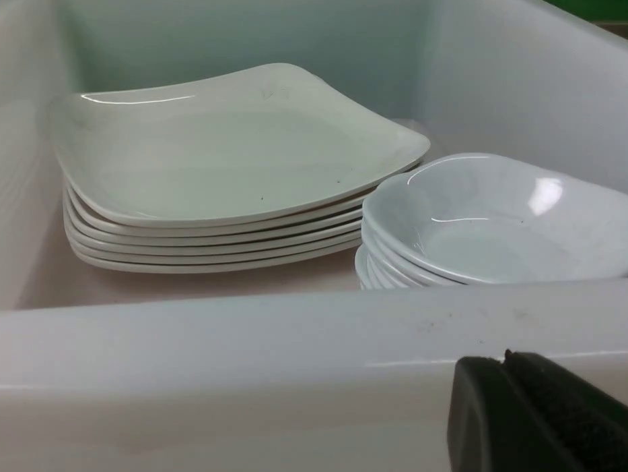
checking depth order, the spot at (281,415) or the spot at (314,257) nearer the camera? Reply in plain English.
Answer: Going with the spot at (281,415).
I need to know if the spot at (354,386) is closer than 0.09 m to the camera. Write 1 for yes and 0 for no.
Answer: 0
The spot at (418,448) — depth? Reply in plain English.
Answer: Estimated at 0.146 m.
